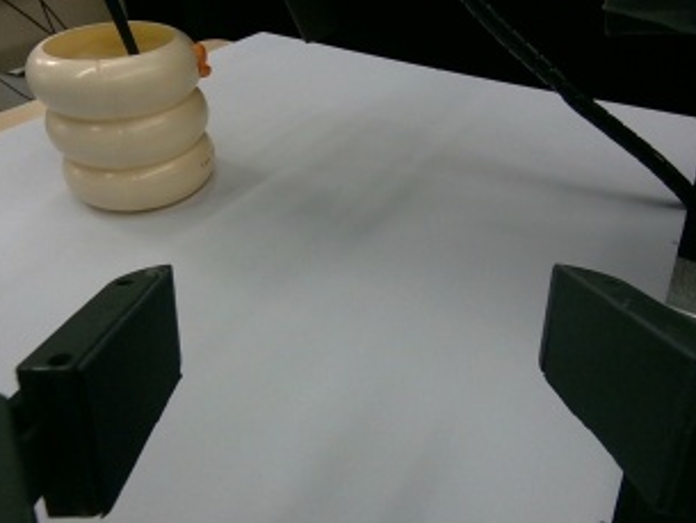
* **the point at (382, 510) distance to camera:** 19 cm.
* **the point at (498, 323) distance to camera:** 26 cm.
* **the point at (51, 263) distance to camera:** 28 cm.
